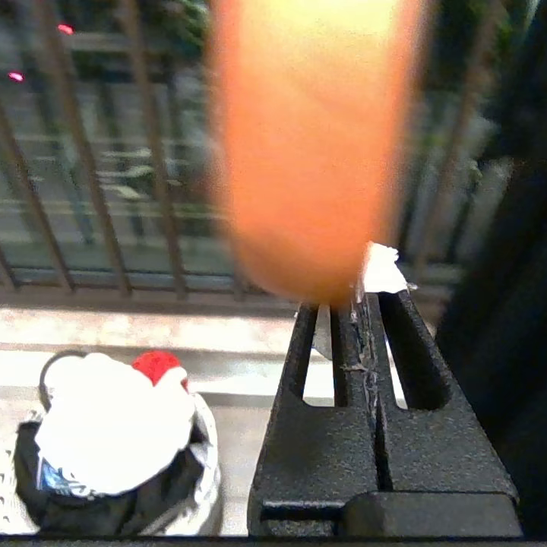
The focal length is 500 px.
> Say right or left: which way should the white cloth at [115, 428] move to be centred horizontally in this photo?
right
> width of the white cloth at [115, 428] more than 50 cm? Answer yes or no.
no
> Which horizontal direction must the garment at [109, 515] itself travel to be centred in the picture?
right
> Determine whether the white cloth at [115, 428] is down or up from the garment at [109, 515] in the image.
up
